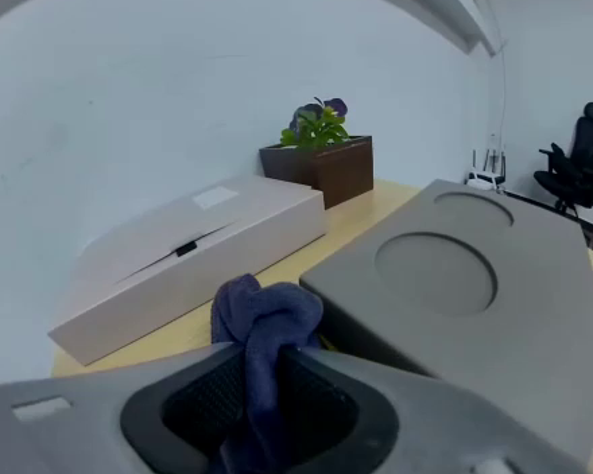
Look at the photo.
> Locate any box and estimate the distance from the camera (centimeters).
(193, 259), 16.8 cm
